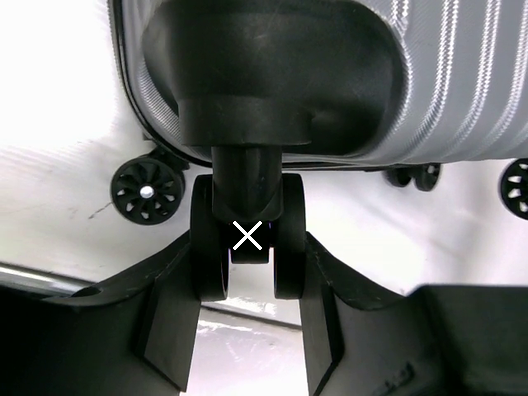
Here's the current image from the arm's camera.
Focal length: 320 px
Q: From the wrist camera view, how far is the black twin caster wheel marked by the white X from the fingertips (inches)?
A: Around 1.1 inches to the black twin caster wheel marked by the white X.
